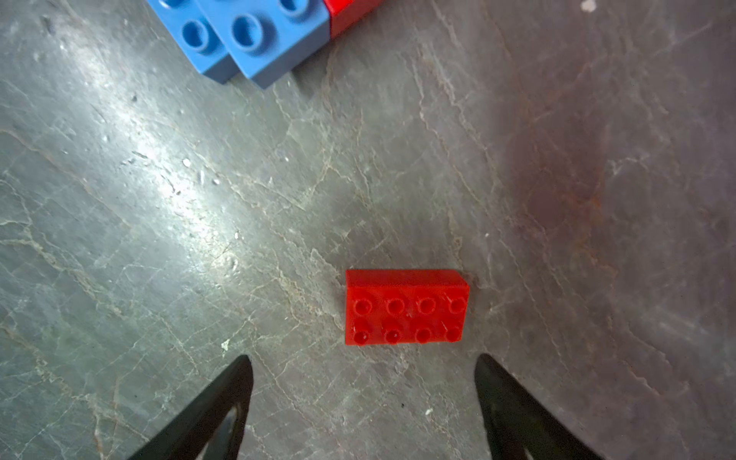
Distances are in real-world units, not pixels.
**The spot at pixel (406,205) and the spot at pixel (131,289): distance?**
The distance is about 14.7 centimeters.

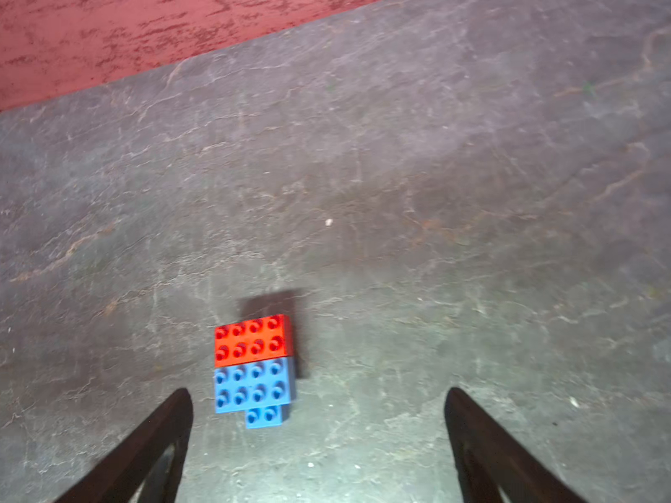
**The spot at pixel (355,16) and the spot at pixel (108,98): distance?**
The distance is about 39.3 centimeters.

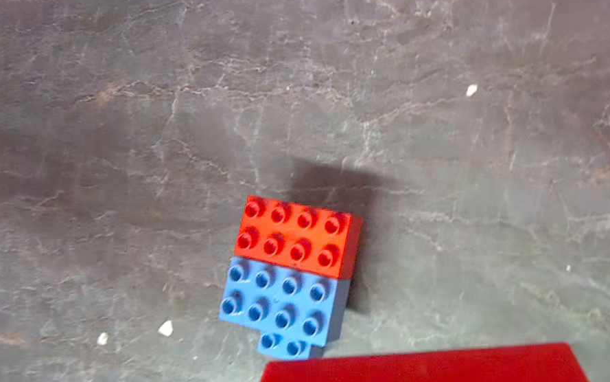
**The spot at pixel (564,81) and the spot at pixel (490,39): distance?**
The distance is about 5.1 centimeters.

